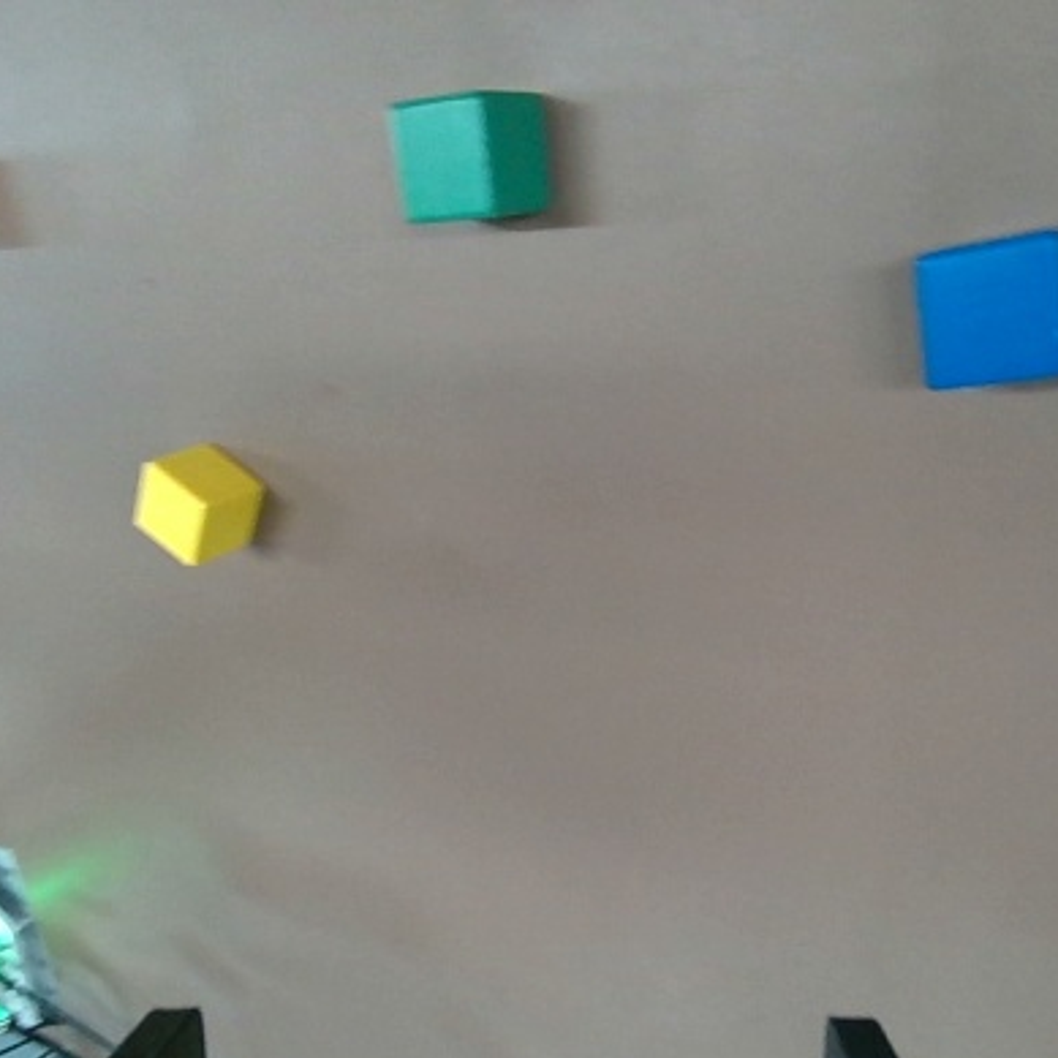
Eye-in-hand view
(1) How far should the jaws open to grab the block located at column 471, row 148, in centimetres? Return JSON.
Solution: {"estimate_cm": 6.8}
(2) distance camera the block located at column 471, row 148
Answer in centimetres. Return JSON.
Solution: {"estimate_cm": 44.6}
